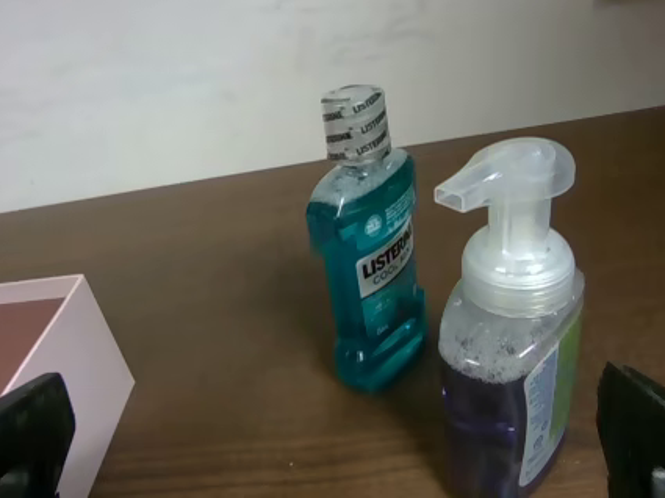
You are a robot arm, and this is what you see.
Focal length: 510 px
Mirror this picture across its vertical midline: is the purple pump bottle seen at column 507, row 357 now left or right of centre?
Left.
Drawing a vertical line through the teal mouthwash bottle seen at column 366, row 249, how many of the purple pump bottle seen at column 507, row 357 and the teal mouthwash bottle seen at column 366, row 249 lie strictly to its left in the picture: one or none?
None.
